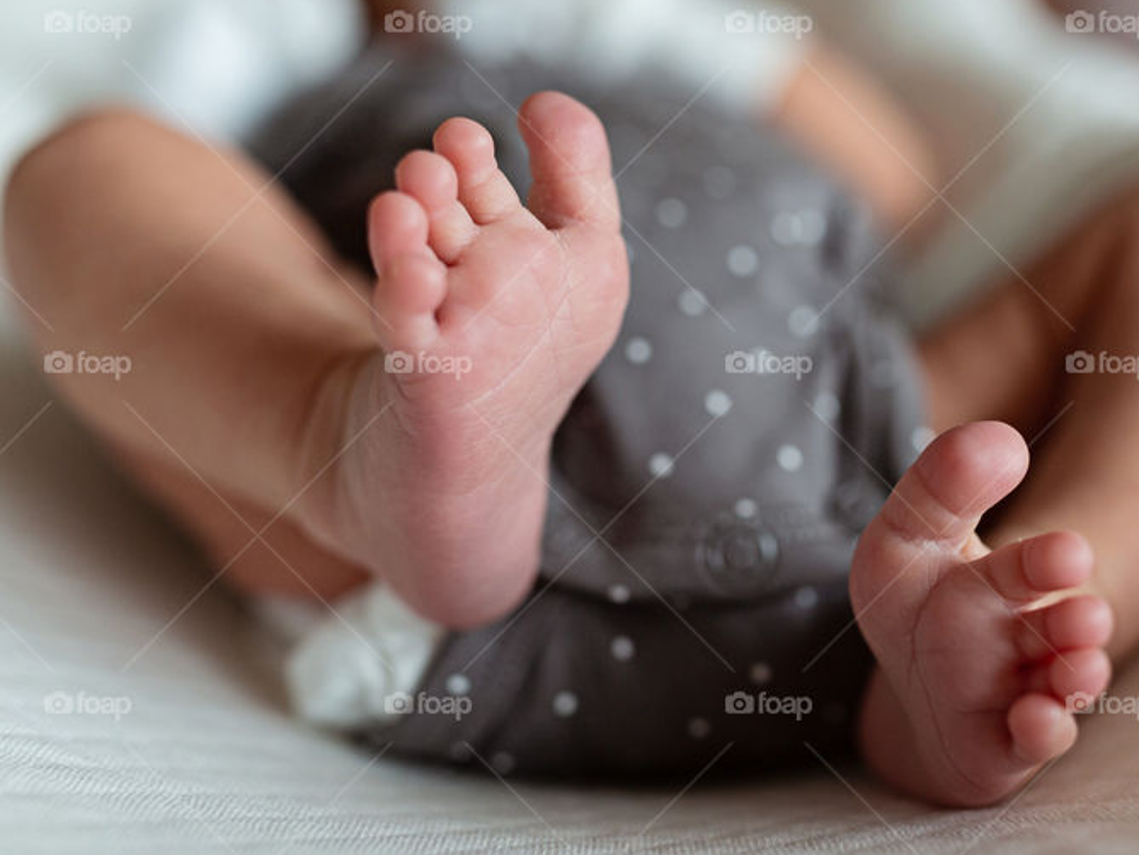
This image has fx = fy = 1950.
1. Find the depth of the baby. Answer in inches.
Maybe 12.9 in.
